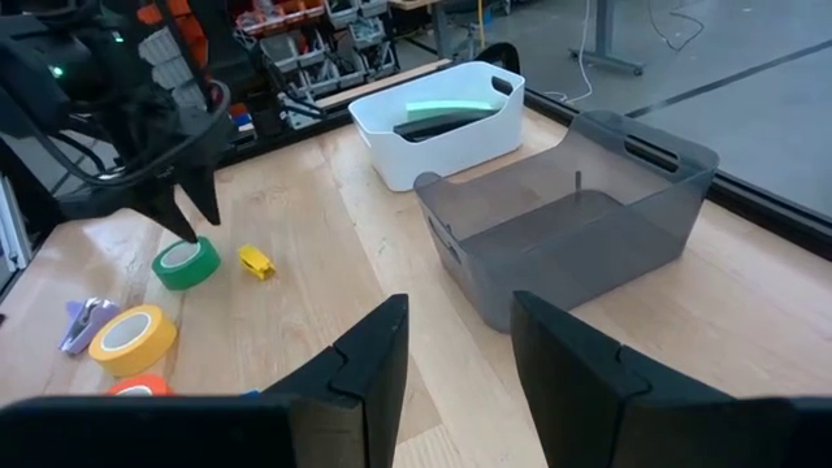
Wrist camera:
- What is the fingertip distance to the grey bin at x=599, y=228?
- 20.1 cm
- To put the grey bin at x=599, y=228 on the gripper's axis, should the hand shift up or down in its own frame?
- down
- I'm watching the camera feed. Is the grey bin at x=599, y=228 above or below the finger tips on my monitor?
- above
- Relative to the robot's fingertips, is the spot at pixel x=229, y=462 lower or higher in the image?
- lower
